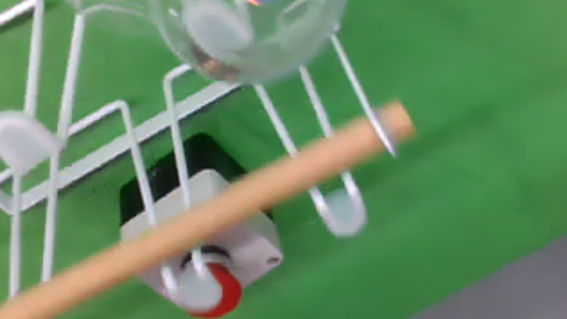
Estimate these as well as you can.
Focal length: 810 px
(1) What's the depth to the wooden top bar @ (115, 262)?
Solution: 14.1 inches
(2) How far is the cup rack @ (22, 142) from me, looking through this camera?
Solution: 13.8 inches
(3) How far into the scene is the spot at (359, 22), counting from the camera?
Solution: 20.7 inches
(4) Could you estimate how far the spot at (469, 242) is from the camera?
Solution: 24.6 inches
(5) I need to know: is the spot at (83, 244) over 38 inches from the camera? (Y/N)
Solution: N
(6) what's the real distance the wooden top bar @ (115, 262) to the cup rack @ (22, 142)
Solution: 2.5 inches
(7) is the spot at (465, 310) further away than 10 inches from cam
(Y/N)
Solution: Y
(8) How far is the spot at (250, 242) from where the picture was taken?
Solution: 17.5 inches
